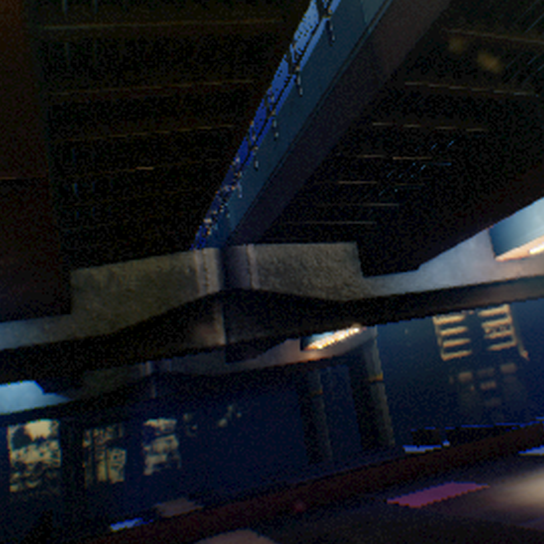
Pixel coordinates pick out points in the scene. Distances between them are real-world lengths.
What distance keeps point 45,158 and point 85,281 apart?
11225mm

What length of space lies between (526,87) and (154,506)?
1402 inches

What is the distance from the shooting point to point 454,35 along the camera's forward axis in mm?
9868

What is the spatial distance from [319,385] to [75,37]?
57.5 metres

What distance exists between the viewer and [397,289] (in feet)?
72.8

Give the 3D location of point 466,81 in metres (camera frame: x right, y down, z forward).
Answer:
(3.86, -3.76, 11.89)

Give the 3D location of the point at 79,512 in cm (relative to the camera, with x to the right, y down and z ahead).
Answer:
(-2196, 2793, 8702)

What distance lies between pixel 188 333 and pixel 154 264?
104 inches

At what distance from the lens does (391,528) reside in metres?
19.9

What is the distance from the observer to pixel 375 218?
20.5 meters

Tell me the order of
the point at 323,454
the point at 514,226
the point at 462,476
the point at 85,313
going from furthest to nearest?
the point at 323,454 → the point at 462,476 → the point at 514,226 → the point at 85,313

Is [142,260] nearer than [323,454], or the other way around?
[142,260]

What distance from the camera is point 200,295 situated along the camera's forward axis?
20.6 meters

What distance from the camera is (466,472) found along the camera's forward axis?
88.8ft

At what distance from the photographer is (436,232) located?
57.4 ft

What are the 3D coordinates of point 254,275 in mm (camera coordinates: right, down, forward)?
(-385, -31, 21147)

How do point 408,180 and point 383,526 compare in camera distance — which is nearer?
point 408,180

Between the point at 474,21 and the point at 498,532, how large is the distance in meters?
12.6

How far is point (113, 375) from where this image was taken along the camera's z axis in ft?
148

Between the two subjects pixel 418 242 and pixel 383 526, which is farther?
pixel 383 526

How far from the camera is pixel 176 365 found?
151 ft

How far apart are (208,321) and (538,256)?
1259 cm

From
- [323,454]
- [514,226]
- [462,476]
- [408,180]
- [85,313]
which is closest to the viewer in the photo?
[408,180]
